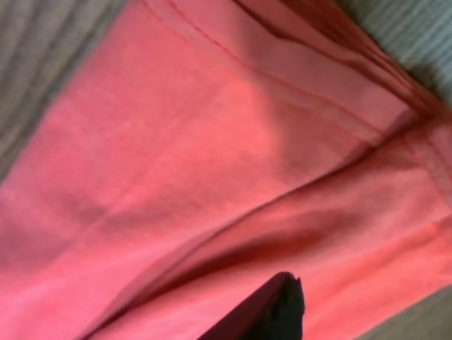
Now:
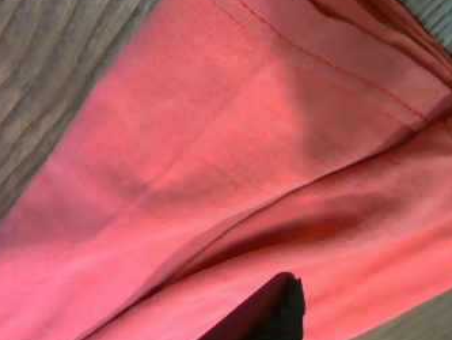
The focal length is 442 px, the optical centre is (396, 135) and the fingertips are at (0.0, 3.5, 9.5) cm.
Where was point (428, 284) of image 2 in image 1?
[398, 297]
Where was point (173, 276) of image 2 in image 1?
[136, 299]
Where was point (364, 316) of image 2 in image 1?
[337, 331]
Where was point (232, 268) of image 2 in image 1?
[198, 289]
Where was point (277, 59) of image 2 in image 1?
[233, 80]
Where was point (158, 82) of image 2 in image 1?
[113, 105]
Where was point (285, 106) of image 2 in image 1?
[243, 127]
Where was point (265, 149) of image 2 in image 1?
[226, 169]
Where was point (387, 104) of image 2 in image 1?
[345, 121]
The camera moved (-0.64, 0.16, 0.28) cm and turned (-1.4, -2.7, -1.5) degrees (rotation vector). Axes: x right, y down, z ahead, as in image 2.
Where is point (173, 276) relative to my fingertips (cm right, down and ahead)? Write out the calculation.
Match in image 1: (136, 299)
Lens distortion: small
With the camera's turn undone = (136, 299) rotated by (1.4, 2.7, 1.5) degrees = (161, 276)
Disparity in x = 161 - 173 = -12 px
Pixels from centre = 161 - 396 = -235 px
Depth = (focal length * move right - pixels from centre * move ahead) / disparity = (442 * (-0.64) - (-235) * 0.28) / (-12) = (-282.88 - (-65.8)) / (-12) = -217.08 / (-12) = 18.1 cm
Right of the camera = (x - centre x) * depth / focal length = (173 - 396) * 18.1 / 442 = -9.1 cm
Down from the camera = (y - centre y) * depth / focal length = (276 - 135) * 18.1 / 442 = 5.8 cm
Offset = (right, down, depth) - fingertips = (-9.1, 5.8, 18.1) - (0.0, 3.5, 9.5) = (-9.1, 2.3, 8.6) cm
Between the fingers? no
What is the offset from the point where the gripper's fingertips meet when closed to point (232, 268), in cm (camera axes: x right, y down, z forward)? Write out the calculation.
Match in image 1: (198, 289)
Lens distortion: small, but the point shifts too little to triangulate reliably
Depth ≈ 17.7 cm
Right of the camera = (x - centre x) * depth / focal length = (232 - 396) * 17.7 / 442 = -6.6 cm
Down from the camera = (y - centre y) * depth / focal length = (268 - 135) * 17.7 / 442 = 5.3 cm
Offset = (right, down, depth) - fingertips = (-6.6, 5.3, 17.7) - (0.0, 3.5, 9.5) = (-6.6, 1.8, 8.2) cm
Between the fingers? no
